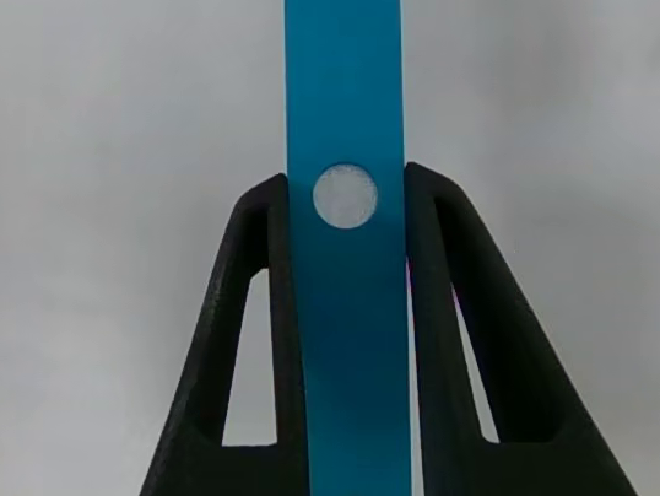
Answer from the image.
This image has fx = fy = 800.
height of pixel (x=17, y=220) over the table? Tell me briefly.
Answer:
Relative to the table, the height of pixel (x=17, y=220) is 0.0 inches.
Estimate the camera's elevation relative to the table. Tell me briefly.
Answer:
The lens's height over the table is 7.0 inches.
